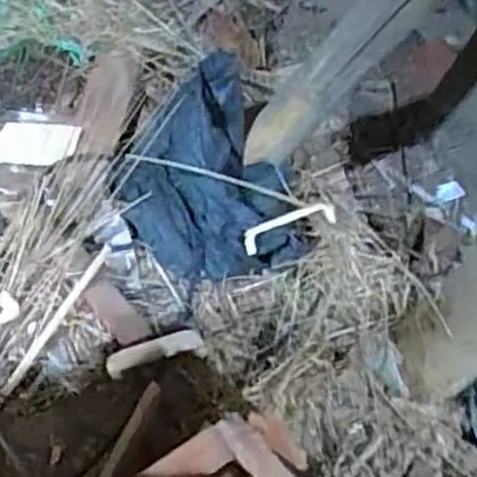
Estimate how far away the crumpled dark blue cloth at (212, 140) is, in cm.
76.8
